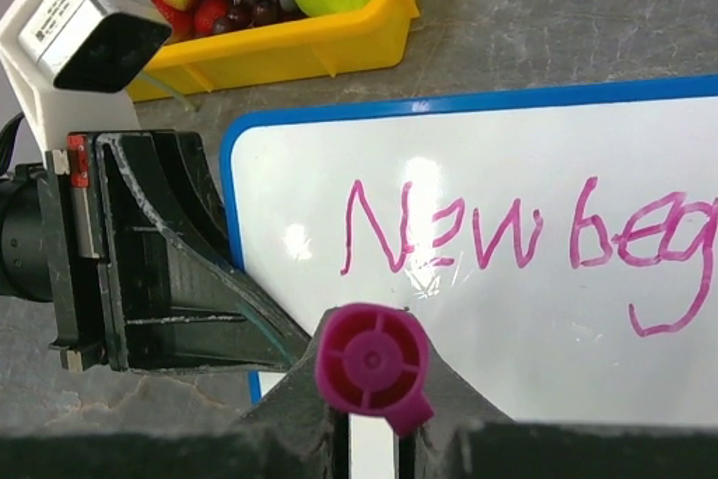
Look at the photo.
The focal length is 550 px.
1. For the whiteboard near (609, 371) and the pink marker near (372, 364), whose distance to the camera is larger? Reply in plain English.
Of the whiteboard near (609, 371) and the pink marker near (372, 364), the one sitting further away is the whiteboard.
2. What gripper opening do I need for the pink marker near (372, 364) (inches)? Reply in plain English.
For the pink marker near (372, 364), the width is 0.6 in.
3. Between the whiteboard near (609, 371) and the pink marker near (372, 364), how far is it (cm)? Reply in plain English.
The distance separating the pink marker near (372, 364) and the whiteboard near (609, 371) is roughly 12.7 cm.
